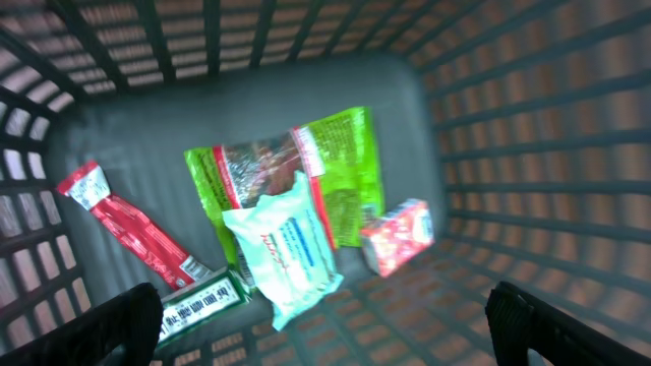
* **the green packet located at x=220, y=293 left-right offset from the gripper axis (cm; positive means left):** 8.7
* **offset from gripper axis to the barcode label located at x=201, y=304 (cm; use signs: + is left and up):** [10.1, -13.4]
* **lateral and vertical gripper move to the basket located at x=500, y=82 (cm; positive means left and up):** [-14.5, 2.8]
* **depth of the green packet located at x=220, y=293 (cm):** 26.9
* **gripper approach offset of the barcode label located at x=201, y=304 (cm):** 12.6
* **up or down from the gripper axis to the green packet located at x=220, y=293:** down
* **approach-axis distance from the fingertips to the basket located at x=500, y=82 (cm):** 21.1
